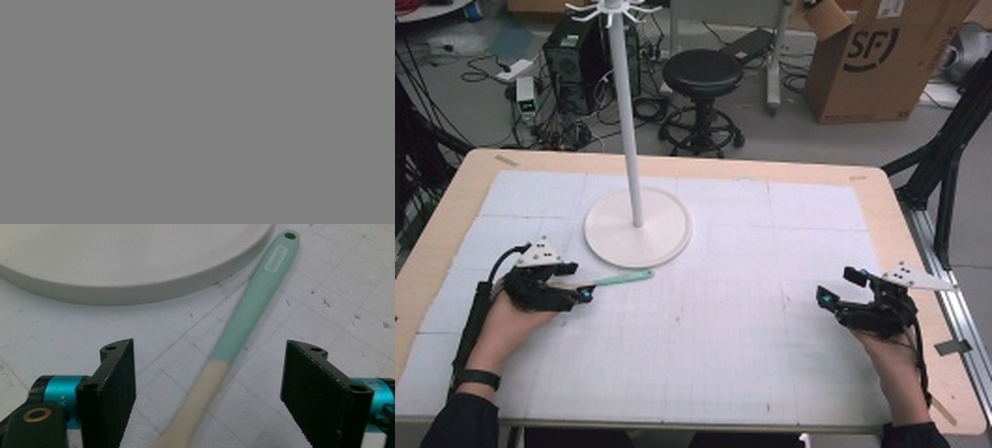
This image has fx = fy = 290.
Say how much deeper the point at (319, 273) sits than the point at (357, 401). (Unit: centimeters)
Answer: roughly 10.3 centimeters
How far apart are the point at (319, 273) and the spatula at pixel (239, 320) in real space, point to point? (Unit: centimeters)
Answer: roughly 6.2 centimeters
So how far is the point at (389, 310) from the point at (357, 401)? (Unit: centimeters)
Answer: roughly 11.4 centimeters
Compute the depth of the point at (260, 440) in camera coordinates. (Unit: centimeters)
Answer: roughly 11.0 centimeters
How much distance lies between the point at (38, 272) and the point at (260, 440), point to point? (Unit: centimeters)
Answer: roughly 12.9 centimeters
depth from camera for the spatula at pixel (239, 320)
(Unit: centimeters)
Answer: roughly 14.2 centimeters
Camera-to-point at (291, 378) range? (Unit: centimeters)
Answer: roughly 9.4 centimeters
